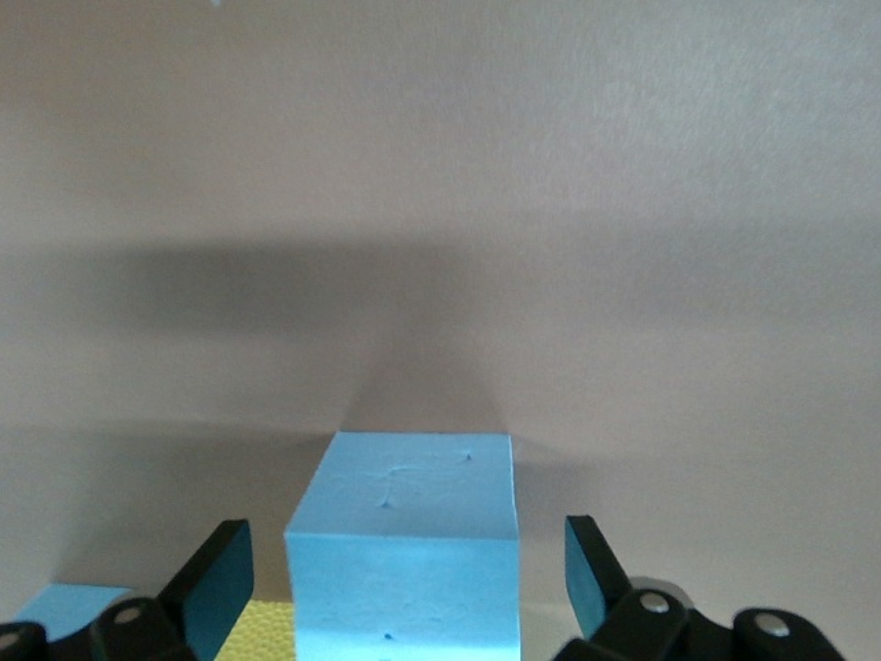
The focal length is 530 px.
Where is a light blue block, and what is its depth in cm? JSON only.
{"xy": [402, 536], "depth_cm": 12.9}
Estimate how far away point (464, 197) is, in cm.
16.6
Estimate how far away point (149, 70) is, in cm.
16.3
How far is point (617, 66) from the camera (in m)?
0.153
